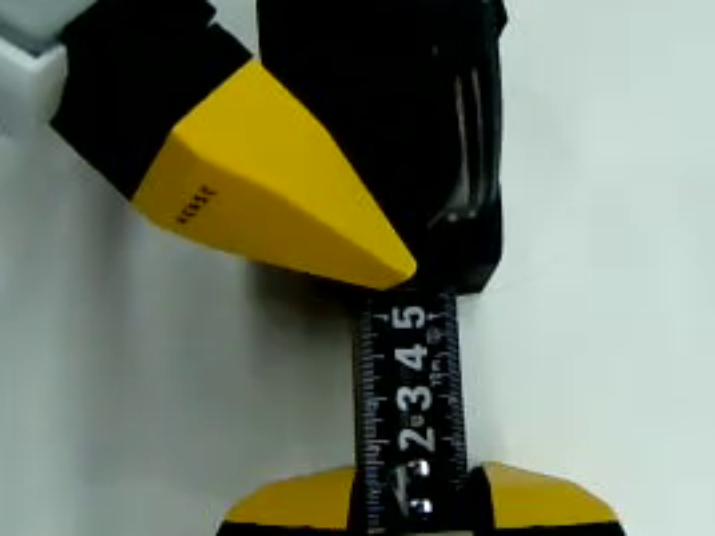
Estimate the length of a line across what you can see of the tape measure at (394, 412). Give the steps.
Actual size ≈ 2.3 cm
Edges: (356, 415), (463, 407)
Size in the image = √((463 − 356)² + (415 − 407)²) = 107 px
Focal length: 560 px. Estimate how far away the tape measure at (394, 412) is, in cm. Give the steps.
Depth = focal length × actual size ÷ size in the image = 560 × 2.3 ÷ 107 = 12.0 cm
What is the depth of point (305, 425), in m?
0.133
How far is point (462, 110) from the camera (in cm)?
9.7
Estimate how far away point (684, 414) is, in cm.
12.7
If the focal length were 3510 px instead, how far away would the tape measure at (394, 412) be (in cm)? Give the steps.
Depth = focal length × actual size ÷ size in the image = 3510 × 2.3 ÷ 107 = 75.4 cm
